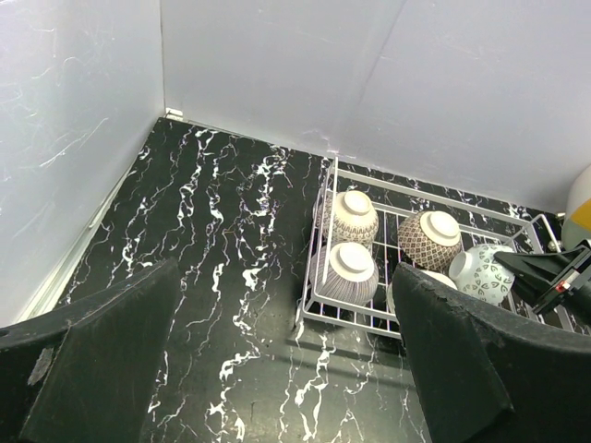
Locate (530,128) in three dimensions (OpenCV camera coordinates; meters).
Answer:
(0.500, -0.197, 0.739)

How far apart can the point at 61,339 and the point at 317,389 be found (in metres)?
0.483

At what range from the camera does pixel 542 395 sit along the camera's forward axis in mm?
61

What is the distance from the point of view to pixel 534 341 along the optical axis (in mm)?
68

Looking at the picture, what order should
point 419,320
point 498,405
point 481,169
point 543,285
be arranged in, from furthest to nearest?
point 481,169
point 543,285
point 419,320
point 498,405

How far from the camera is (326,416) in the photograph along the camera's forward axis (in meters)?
0.482

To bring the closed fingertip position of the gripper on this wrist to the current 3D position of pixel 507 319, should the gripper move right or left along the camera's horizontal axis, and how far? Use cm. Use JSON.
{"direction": "right", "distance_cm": 5.4}

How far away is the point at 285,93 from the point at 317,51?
0.348 feet

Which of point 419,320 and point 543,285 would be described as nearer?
point 419,320

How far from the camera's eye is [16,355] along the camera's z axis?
0.061m

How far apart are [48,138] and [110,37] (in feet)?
0.603

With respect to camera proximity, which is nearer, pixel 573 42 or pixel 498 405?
pixel 498 405

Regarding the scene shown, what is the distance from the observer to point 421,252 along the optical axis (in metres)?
0.608

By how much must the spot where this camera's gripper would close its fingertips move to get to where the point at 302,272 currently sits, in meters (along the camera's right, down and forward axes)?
(0.025, 0.064, 0.466)

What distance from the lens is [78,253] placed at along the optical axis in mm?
544

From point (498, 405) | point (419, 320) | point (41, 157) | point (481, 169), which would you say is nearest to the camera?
point (498, 405)

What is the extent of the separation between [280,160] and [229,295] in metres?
0.340

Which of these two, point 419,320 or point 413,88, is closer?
point 419,320

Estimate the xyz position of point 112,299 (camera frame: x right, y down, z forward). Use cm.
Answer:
(-4.8, 2.1, 9.9)

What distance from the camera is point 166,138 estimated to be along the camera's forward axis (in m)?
0.740

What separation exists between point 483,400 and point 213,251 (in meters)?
0.547

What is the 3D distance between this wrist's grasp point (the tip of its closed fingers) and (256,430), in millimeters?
391

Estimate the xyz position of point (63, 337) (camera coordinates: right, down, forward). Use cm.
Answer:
(-4.7, 2.3, 7.4)

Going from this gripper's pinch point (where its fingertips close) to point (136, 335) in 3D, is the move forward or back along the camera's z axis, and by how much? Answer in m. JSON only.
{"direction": "back", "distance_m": 0.041}

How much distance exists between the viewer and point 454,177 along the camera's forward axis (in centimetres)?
84.7

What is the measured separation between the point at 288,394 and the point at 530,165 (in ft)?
2.369

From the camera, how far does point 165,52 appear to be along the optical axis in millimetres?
708
